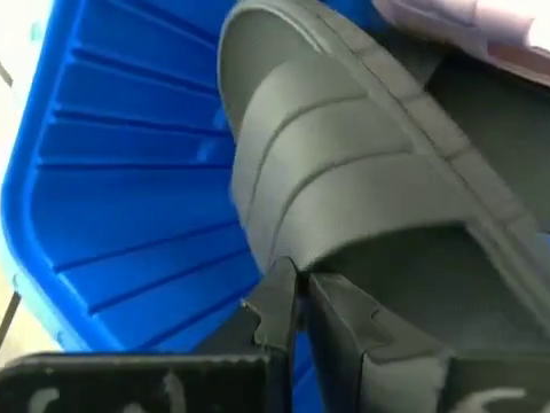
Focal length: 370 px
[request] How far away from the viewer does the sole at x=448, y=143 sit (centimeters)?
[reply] Roughly 12.1 centimeters
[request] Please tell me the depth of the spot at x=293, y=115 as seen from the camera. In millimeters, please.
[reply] Roughly 120 millimeters
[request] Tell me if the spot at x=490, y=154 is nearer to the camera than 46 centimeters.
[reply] Yes
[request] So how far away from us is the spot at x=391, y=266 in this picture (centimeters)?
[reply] Roughly 13.5 centimeters
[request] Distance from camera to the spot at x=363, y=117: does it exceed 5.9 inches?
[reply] No
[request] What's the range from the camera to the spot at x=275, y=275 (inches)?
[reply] Roughly 3.6 inches
